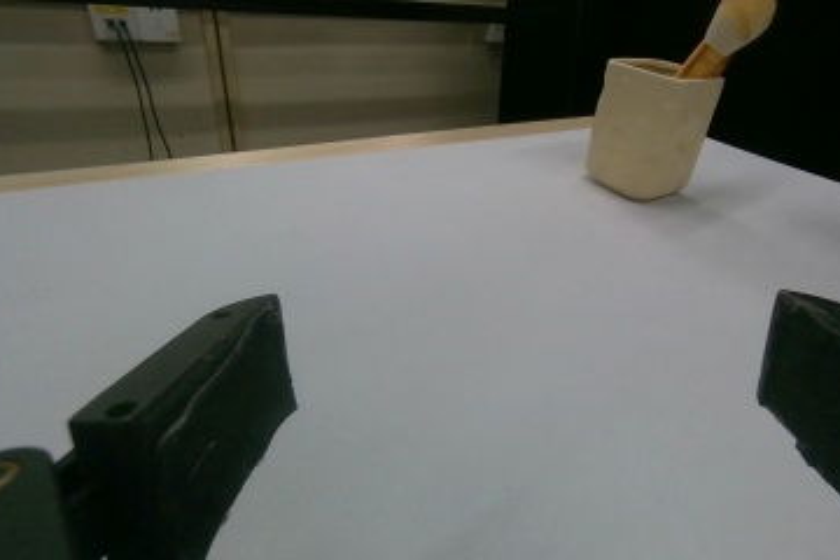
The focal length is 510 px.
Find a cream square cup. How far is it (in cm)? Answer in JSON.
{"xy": [654, 113], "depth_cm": 41.6}
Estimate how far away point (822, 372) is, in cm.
7.7
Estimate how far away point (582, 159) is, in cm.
54.6
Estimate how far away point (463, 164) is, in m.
0.492
